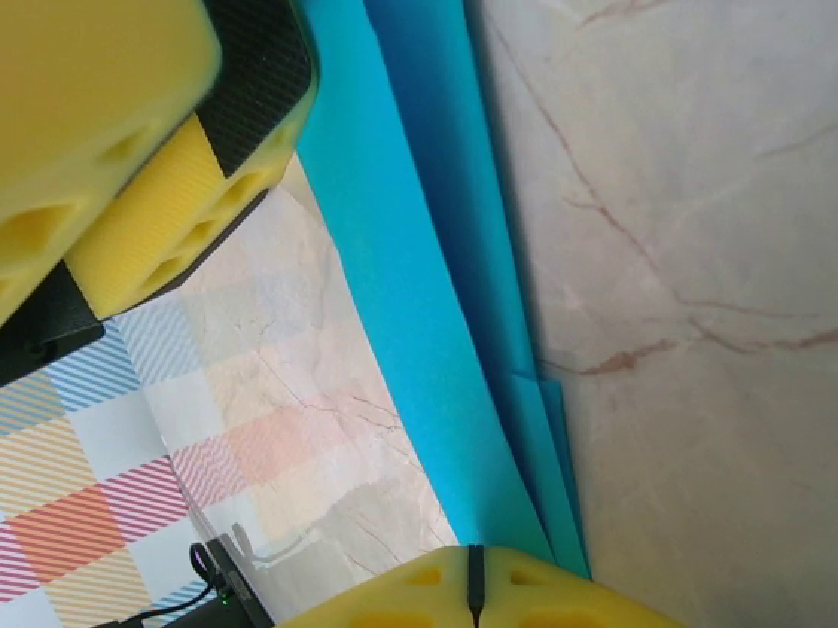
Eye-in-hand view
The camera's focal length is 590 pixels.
**Can you tell me how I should move the hand, sideways, vertically and forward or back, to get to the teal paper at [432, 298]? No need to be exact.**
7 mm left, 45 mm up and 7 mm forward

